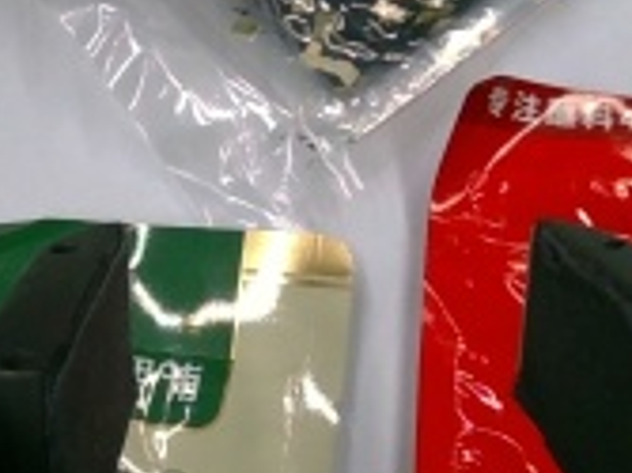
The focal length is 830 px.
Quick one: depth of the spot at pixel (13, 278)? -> 0.198 meters
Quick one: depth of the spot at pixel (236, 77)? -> 0.222 meters
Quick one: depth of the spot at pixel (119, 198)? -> 0.214 meters
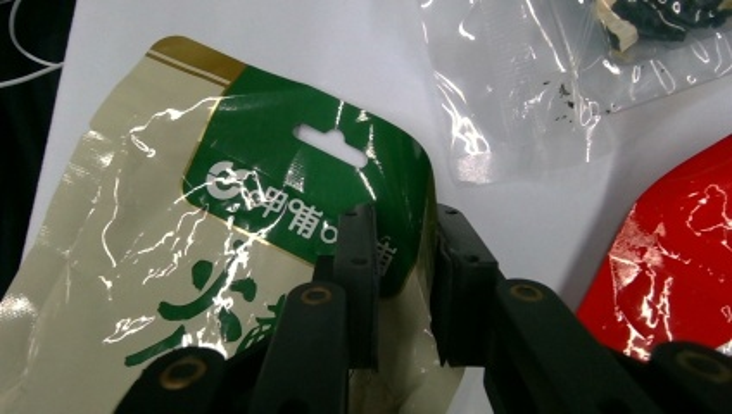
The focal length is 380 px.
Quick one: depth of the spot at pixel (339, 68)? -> 0.114 meters
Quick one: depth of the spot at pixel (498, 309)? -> 0.066 meters
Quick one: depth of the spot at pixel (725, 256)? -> 0.100 meters
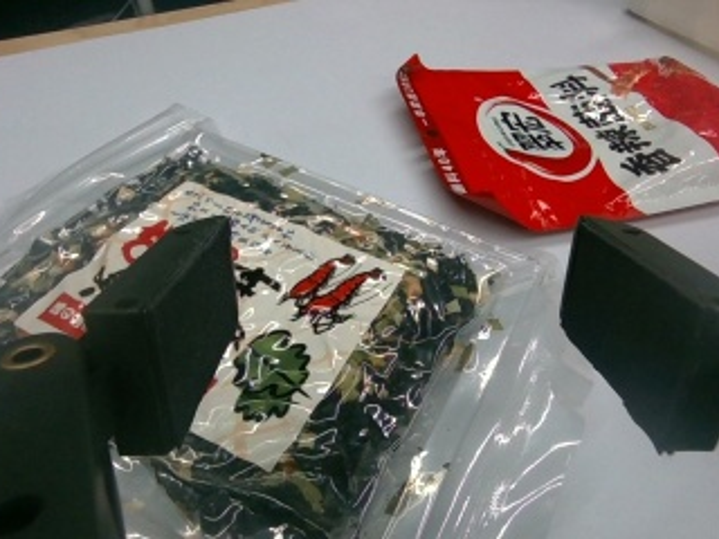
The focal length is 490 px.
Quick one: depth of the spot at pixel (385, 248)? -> 0.219 meters
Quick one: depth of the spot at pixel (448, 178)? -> 0.250 meters
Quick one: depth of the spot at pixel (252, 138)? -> 0.290 meters
